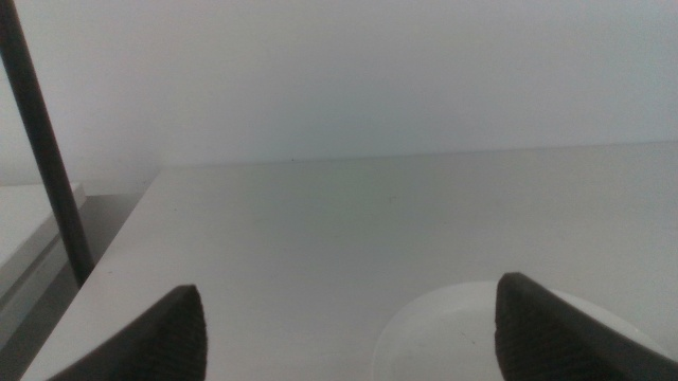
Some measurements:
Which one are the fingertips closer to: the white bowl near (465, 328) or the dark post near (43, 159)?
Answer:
white bowl
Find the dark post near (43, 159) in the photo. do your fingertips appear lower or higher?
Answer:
lower
